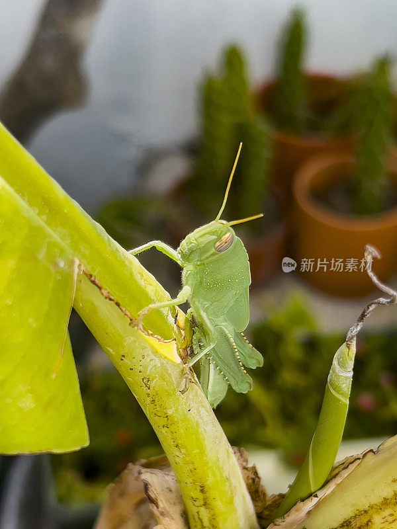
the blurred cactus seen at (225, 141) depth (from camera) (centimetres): 69
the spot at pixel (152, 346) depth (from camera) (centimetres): 29
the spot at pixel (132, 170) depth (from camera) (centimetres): 82
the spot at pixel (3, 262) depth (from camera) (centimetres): 26
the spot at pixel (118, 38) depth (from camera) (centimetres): 76
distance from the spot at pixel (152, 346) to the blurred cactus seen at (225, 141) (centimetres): 43
